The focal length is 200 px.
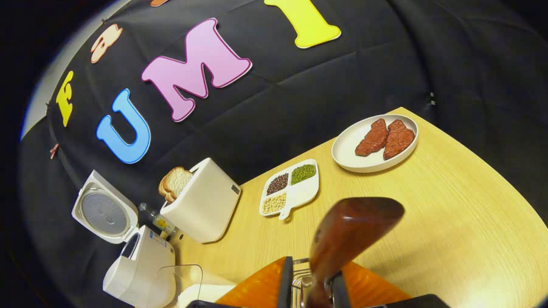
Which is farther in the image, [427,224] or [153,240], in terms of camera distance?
[153,240]

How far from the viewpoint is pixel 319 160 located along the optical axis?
474 millimetres

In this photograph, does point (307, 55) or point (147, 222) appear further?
point (147, 222)

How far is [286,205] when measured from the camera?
384mm

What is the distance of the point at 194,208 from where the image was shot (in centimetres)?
42.5

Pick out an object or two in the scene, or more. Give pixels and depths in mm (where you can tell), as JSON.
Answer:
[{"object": "toaster", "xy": [201, 207], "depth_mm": 442}, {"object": "wire chopstick holder", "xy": [306, 307]}, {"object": "plate", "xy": [350, 149], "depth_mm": 414}, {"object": "divided dish", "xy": [290, 187], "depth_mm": 429}, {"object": "wooden spoon", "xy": [342, 246], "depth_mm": 71}, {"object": "bench", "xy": [464, 234], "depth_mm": 123}]

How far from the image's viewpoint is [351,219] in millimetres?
66

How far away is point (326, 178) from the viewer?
15.56 inches

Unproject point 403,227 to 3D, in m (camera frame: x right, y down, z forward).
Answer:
(0.166, 0.107, 0.196)

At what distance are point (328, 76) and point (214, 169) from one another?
48.0cm

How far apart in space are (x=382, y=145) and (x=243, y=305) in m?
0.384

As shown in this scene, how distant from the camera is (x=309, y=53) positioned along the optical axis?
0.544 meters

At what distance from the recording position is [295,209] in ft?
1.231

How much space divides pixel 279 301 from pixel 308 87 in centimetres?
63.0

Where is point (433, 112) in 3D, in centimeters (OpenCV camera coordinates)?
(64.8, -22.4, 59.5)

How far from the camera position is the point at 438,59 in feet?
1.397

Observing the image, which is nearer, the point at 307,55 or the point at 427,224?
the point at 427,224

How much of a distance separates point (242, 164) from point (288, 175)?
299 mm
